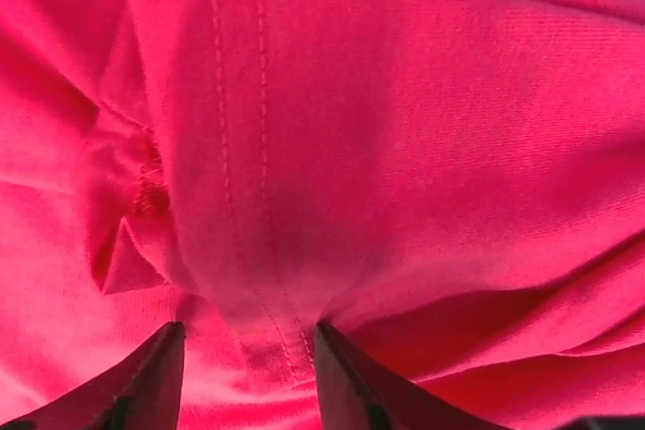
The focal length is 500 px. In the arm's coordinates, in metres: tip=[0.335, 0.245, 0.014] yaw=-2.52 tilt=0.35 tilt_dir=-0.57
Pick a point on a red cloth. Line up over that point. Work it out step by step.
Red cloth: pixel (399, 151)
Spot straight below the gripper: (246, 334)
Error right in the image ≈ 0.033 m
Error up in the image ≈ 0.065 m
Image right, in the arm's axes = (cos(yaw), sin(yaw)) = (cos(-2.52), sin(-2.52)) = (-0.813, -0.582)
Image up, in the arm's axes = (-sin(yaw), cos(yaw)) = (0.582, -0.813)
Move = error right × image right + error up × image up = 0.033 × (-0.813, -0.582) + 0.065 × (0.582, -0.813) = (0.011, -0.072) m
Target = tip + move = (0.335, 0.245) + (0.011, -0.072) = (0.346, 0.173) m
Distance to move = √(0.011² + (-0.072)²) = 0.073 m
Lined up to begin with (within 0.02 m)? 0.073 ≥ 0.02, so no
